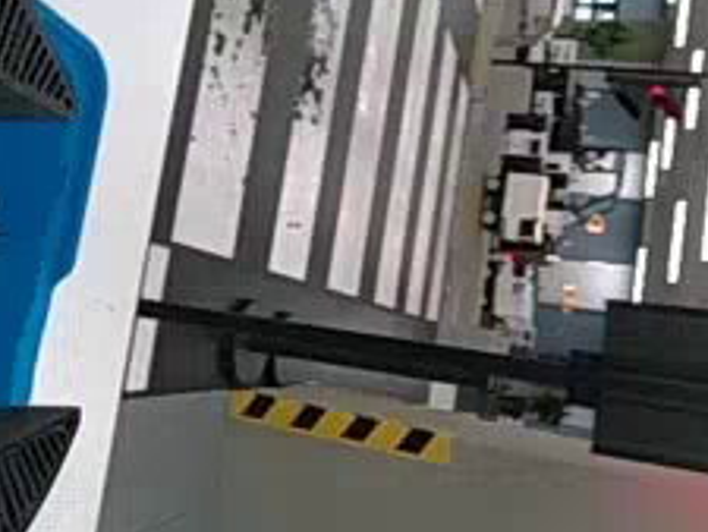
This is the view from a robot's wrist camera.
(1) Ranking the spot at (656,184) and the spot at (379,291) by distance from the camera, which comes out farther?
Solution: The spot at (656,184).
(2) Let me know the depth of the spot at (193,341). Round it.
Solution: 2.2 meters.
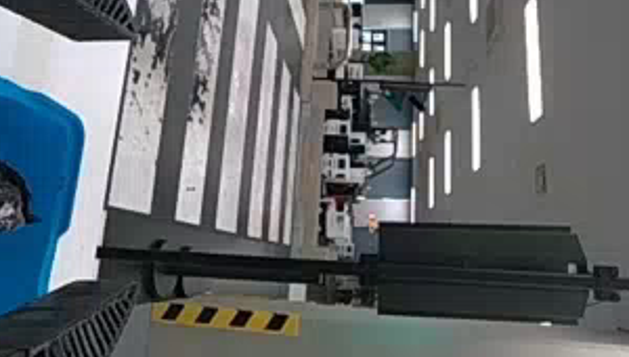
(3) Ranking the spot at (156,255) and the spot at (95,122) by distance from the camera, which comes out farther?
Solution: The spot at (156,255).
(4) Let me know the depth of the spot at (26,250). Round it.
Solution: 0.4 meters.
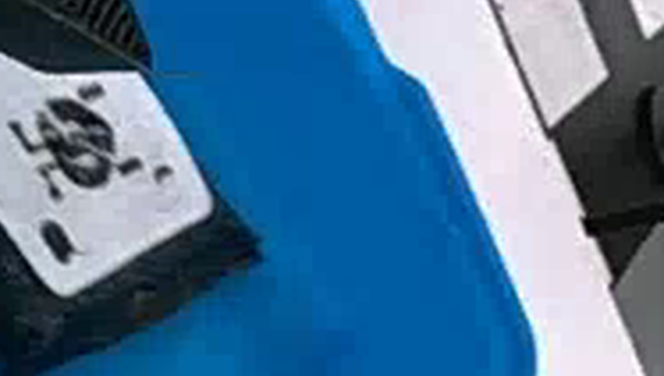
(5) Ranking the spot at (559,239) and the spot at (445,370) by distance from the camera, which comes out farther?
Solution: The spot at (559,239).
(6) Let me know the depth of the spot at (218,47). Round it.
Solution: 0.3 meters.
